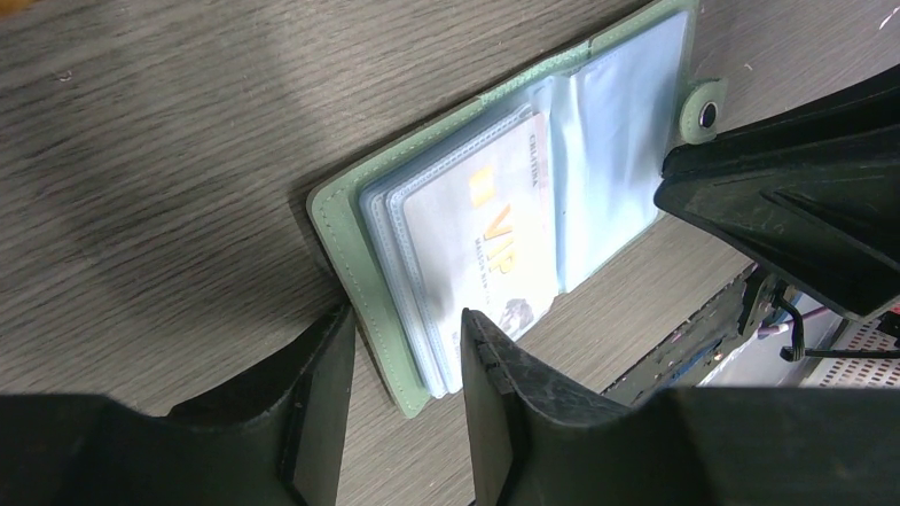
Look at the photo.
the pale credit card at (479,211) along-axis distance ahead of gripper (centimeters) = 2.2
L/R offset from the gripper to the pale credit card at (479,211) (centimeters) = right by 2.3
